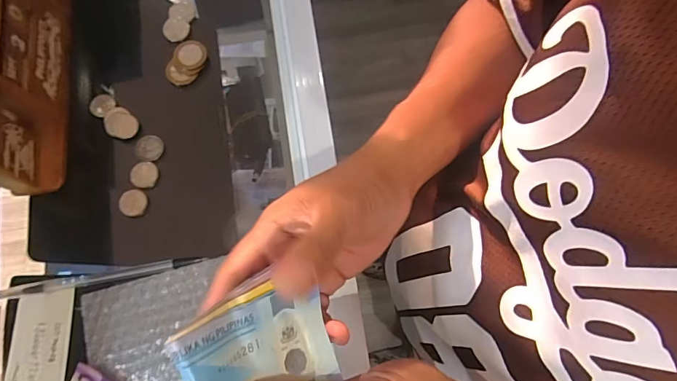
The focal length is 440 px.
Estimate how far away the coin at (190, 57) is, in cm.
40.6
